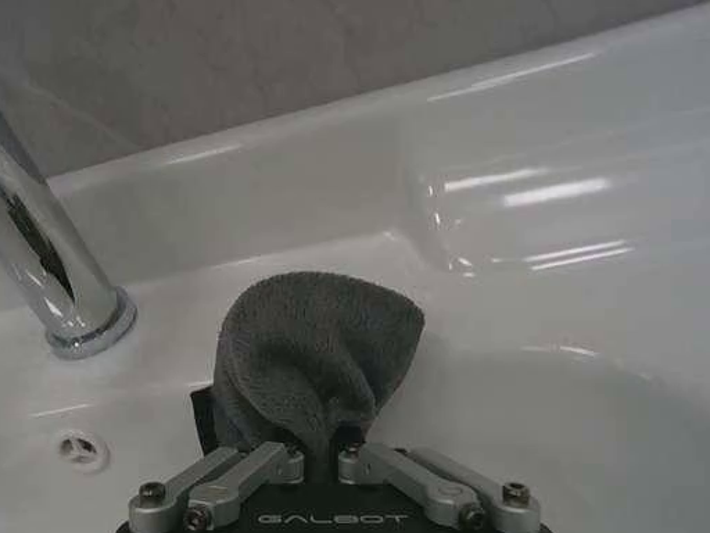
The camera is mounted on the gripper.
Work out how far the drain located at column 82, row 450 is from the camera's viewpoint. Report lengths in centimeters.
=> 27.2cm
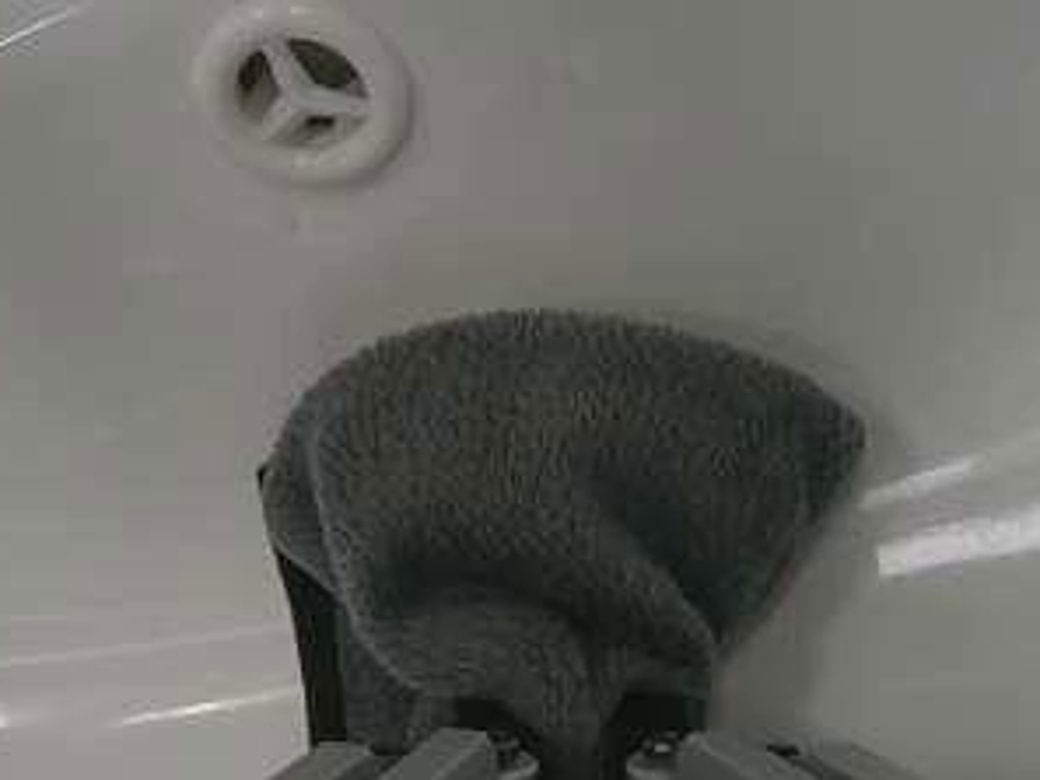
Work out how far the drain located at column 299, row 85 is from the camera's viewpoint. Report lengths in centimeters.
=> 18.2cm
